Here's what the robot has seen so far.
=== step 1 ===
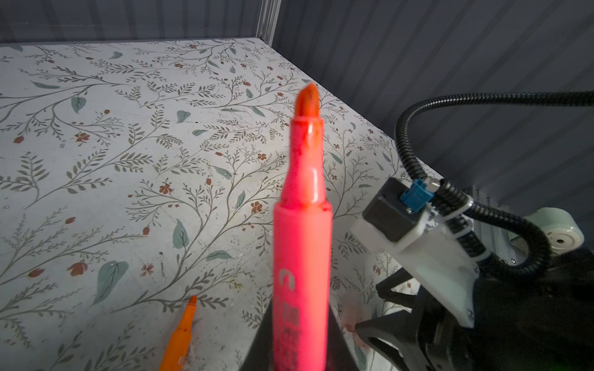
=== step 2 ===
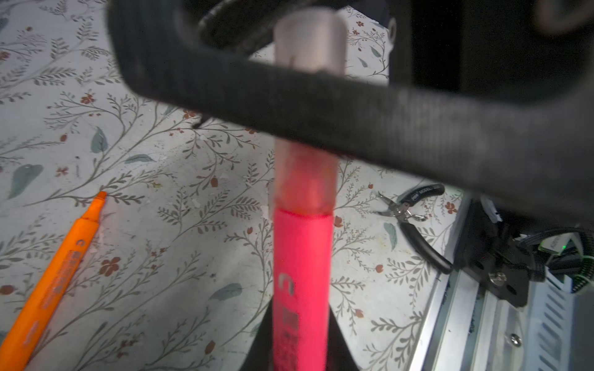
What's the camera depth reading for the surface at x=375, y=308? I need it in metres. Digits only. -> 0.187
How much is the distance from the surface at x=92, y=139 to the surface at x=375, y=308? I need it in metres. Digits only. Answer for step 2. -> 0.315
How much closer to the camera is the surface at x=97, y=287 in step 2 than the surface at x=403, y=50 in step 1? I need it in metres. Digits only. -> 0.332
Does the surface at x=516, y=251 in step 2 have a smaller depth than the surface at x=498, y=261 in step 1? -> No.
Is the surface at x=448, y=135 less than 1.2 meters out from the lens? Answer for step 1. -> Yes.
